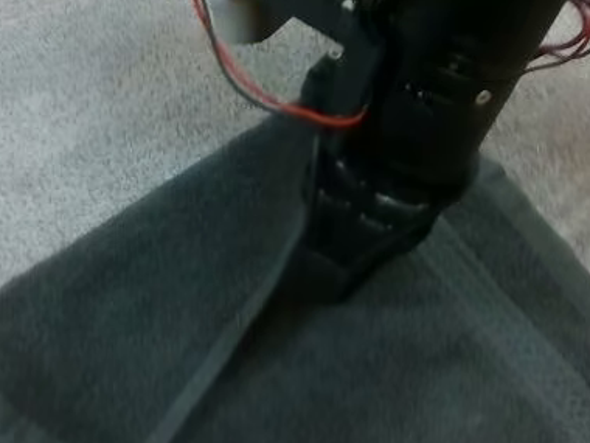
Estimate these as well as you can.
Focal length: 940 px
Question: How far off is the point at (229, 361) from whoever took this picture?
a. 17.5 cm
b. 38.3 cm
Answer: b

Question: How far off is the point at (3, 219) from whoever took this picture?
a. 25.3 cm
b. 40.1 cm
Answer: b

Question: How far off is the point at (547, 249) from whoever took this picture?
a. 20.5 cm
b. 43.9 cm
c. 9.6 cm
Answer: b

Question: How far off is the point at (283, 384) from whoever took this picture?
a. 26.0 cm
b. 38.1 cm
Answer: b

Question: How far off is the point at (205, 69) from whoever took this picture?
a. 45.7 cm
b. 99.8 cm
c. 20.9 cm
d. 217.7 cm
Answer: a

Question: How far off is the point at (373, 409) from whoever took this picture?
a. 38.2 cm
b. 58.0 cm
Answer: a

